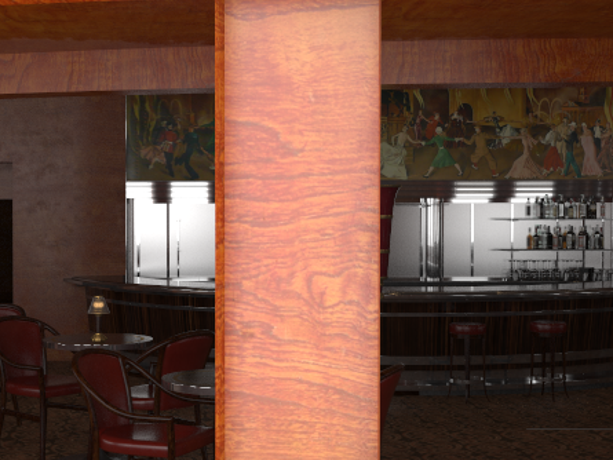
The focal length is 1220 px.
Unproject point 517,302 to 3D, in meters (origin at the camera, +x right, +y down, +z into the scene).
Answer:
(2.12, 0.73, 12.67)

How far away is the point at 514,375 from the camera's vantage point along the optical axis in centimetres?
1280

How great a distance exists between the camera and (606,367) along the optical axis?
13434 mm

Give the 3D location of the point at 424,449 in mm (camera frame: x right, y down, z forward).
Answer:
(716, 1341, 7552)

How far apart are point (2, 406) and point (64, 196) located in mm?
7859

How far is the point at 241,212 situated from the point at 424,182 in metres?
12.1

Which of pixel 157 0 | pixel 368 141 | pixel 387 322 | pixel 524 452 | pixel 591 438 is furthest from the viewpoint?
pixel 387 322

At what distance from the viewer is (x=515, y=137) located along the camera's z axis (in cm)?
1550

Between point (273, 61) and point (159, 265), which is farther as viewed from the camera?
point (159, 265)

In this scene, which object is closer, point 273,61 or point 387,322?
point 273,61

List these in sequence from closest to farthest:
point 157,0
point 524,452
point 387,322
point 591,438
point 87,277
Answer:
point 157,0 → point 524,452 → point 591,438 → point 387,322 → point 87,277

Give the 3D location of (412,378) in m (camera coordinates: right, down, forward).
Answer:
(1.07, 1.50, 12.57)

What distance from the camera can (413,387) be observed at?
487 inches

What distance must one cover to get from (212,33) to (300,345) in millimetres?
2427

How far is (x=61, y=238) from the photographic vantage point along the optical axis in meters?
14.8

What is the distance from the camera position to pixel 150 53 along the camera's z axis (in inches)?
231

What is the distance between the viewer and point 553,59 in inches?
227

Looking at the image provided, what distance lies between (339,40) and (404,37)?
2394 mm

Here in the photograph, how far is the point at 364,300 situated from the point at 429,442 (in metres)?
4.63

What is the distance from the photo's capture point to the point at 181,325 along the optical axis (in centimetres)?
1316

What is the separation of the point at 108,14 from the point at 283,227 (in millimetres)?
1870

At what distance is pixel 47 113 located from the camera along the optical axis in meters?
14.7

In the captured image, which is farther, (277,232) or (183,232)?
(183,232)
